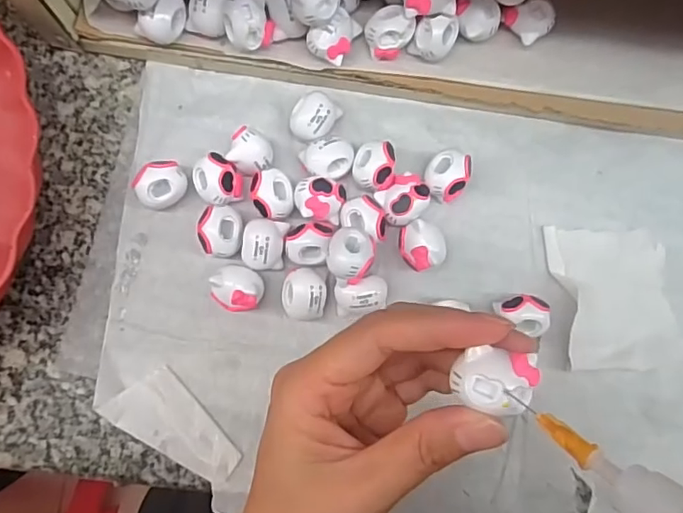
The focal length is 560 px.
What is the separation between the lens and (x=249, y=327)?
11.04 inches

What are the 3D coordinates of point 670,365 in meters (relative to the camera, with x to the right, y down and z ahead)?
(0.167, 0.055, 0.282)

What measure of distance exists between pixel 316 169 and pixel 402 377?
0.381 ft

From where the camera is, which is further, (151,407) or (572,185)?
(572,185)

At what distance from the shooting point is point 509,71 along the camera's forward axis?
0.285m

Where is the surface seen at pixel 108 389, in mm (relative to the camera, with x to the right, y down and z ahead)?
(-114, 65, 271)

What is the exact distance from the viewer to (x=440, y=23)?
0.269 meters

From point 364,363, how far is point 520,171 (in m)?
0.167

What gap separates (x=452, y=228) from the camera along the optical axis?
291 millimetres

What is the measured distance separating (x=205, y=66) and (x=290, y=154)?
0.215ft

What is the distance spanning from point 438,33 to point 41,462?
0.286 metres

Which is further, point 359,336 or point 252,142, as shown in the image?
point 252,142

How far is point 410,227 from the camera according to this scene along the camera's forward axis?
0.276 m

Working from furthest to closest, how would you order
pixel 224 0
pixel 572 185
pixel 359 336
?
1. pixel 572 185
2. pixel 224 0
3. pixel 359 336

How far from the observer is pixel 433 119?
296 mm

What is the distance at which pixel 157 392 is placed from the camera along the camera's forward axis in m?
0.270

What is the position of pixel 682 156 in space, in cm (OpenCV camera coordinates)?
(18.4, -5.4, 30.0)

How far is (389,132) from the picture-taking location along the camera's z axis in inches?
11.67

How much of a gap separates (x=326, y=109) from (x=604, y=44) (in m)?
0.152

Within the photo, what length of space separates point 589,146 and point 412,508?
0.208 meters

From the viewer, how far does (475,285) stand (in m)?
0.287

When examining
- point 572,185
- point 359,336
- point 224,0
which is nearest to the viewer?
point 359,336

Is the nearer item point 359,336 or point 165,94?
point 359,336
